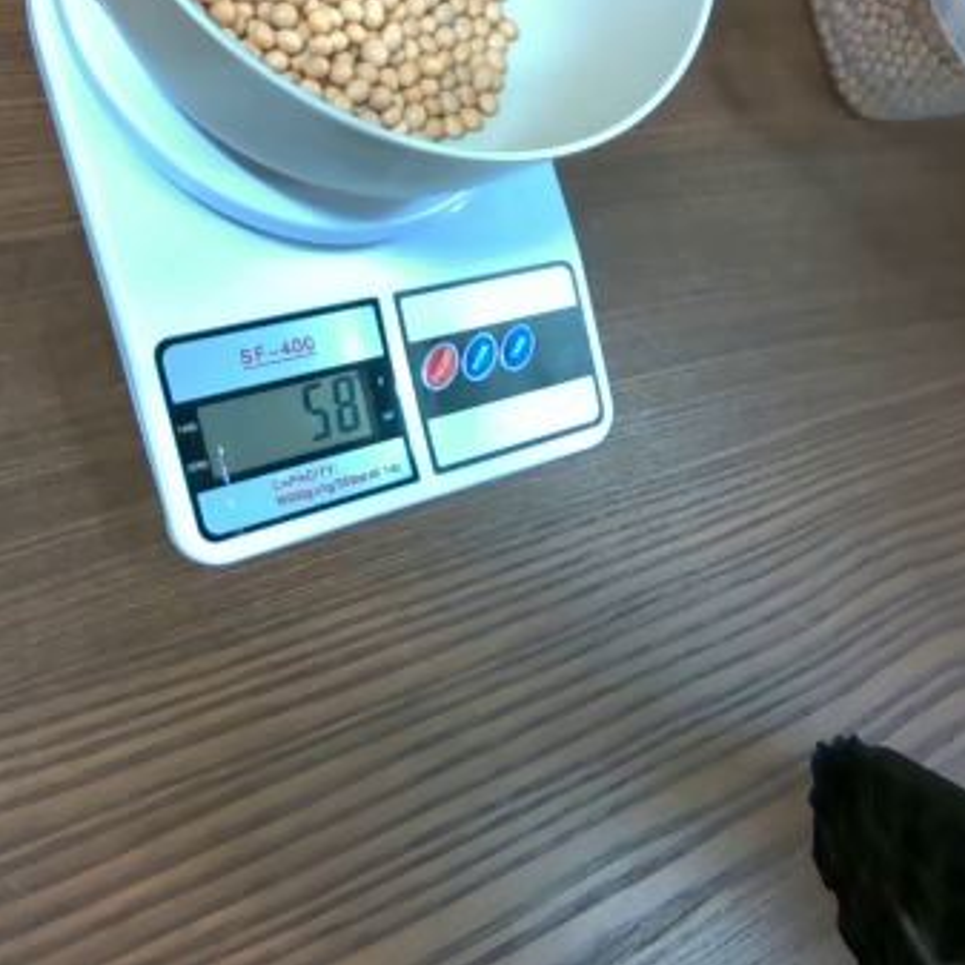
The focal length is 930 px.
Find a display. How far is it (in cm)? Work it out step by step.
Location: (304, 419)
Endpoints: (207, 444), (368, 404)
Span in the image = √((368 - 207)² + (444 - 404)²) = 166 px
Actual span ≈ 4.8 cm
Distance = focal length · actual span / span in the image = 930 · 4.8 / 166 = 26.9 cm
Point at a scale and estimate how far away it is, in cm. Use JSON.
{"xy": [362, 342], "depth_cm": 26.9}
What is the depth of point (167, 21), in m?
0.181
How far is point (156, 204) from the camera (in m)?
0.246
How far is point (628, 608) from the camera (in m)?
0.321
